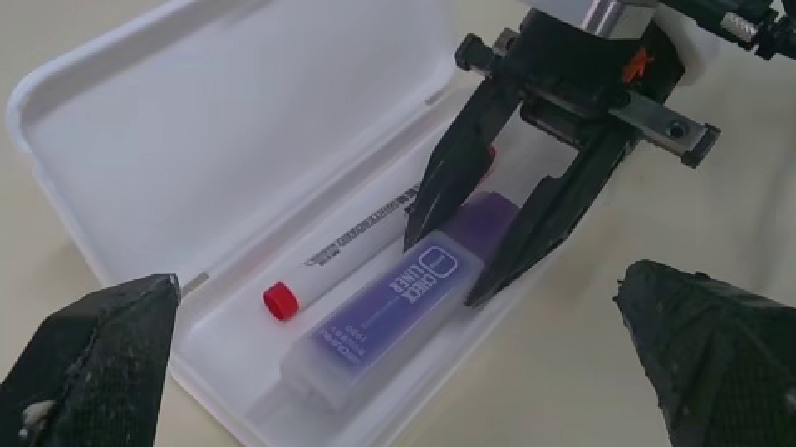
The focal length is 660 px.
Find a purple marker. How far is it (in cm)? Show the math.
Position in the image: (374, 333)
Edges: (385, 274), (433, 333)
Span in the image = sqrt((433 - 385)**2 + (333 - 274)**2) = 76 px
Real span ~ 2.7 cm
Distance = focal length * real span / span in the image = 660 * 2.7 / 76 = 23.4 cm
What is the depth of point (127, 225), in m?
0.228
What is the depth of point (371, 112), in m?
0.299
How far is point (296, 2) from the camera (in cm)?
25.9
